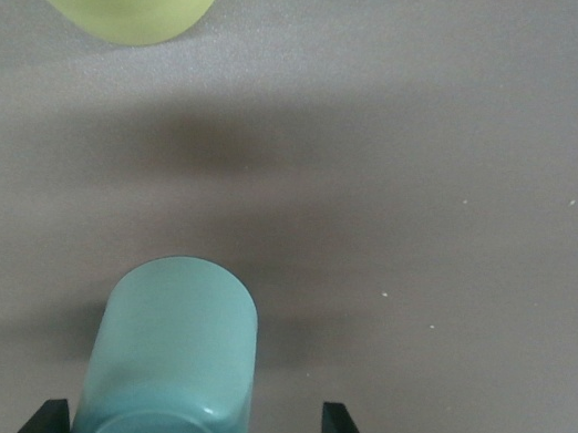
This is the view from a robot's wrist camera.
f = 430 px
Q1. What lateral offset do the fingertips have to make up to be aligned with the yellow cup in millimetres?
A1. left by 18

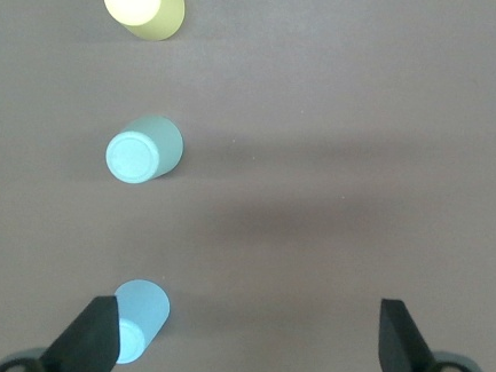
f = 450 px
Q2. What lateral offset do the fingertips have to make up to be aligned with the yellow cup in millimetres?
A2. left by 124

